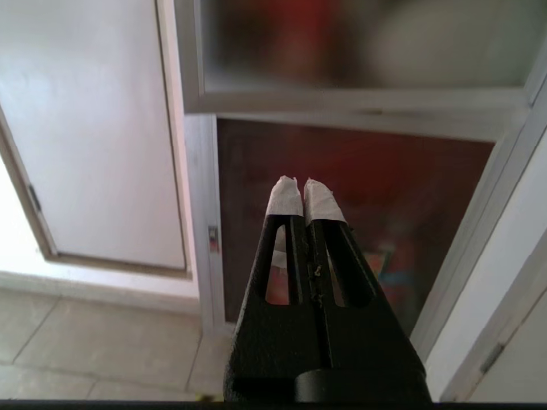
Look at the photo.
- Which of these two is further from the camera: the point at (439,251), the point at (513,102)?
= point at (439,251)
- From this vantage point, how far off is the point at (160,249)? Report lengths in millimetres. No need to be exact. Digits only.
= 1292
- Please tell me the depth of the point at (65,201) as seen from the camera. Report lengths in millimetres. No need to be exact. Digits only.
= 1215
